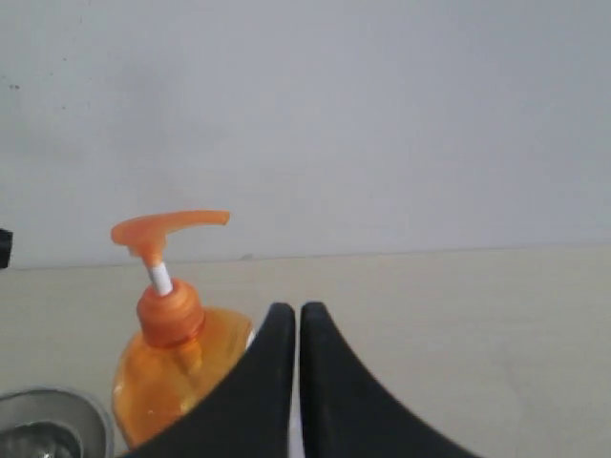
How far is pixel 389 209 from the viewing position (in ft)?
2.233

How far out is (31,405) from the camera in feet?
1.476

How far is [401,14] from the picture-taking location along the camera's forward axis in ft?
1.773

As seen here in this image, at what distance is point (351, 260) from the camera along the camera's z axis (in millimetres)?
725

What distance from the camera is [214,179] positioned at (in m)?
0.692

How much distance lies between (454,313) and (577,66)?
1.052ft

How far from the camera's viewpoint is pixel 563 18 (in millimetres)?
518

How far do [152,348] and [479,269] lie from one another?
508mm

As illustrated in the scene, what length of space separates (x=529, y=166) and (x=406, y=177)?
0.156 meters

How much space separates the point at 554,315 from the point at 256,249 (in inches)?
16.55

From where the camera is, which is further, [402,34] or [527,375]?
[402,34]

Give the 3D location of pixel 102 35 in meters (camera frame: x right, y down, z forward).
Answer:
(-0.259, -0.223, 0.610)

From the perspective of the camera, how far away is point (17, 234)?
796 mm

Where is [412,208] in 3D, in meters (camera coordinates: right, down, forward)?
(0.156, -0.001, 0.675)

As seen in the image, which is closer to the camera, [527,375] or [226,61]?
[527,375]

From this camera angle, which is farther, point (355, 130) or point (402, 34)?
point (355, 130)

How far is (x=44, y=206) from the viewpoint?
757mm

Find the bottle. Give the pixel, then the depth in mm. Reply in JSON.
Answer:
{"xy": [167, 372], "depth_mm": 267}
